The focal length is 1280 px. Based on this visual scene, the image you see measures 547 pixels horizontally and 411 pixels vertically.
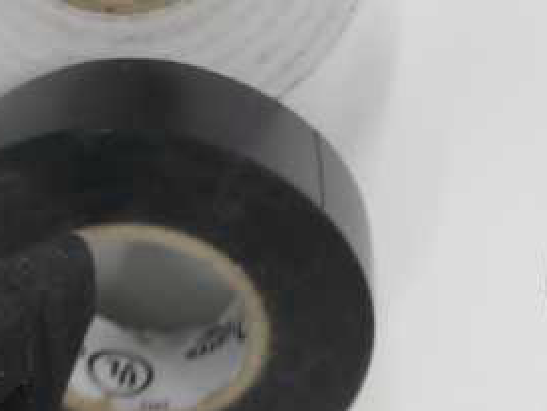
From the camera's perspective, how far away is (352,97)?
203 millimetres

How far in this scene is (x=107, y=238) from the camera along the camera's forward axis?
171 mm

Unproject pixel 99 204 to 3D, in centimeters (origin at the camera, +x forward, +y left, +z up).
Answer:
(16.8, 2.3, 0.0)

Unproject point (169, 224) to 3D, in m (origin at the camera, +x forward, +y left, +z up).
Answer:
(0.169, 0.014, -0.003)

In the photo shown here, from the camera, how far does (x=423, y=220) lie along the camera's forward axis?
0.206 m

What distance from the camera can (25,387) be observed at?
14.0cm

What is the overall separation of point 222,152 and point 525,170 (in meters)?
0.061

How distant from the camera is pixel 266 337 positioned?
0.178m

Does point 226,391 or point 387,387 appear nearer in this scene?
point 226,391

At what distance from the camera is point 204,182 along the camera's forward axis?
0.166 metres

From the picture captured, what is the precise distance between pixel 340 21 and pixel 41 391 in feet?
0.224

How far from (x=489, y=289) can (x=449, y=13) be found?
0.045m

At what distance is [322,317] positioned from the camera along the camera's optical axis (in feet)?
0.574

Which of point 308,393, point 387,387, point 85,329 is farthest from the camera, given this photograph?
point 387,387

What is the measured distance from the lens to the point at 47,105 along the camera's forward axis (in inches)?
6.80

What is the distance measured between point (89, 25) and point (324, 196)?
0.042 metres

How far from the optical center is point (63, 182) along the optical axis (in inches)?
6.57

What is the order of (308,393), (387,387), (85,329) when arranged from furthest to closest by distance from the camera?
1. (387,387)
2. (308,393)
3. (85,329)

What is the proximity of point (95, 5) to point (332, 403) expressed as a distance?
66mm

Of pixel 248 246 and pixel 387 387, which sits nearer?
pixel 248 246

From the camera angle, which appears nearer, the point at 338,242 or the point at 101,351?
the point at 338,242

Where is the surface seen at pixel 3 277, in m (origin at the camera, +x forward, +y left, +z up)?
(0.142, 0.030, -0.008)
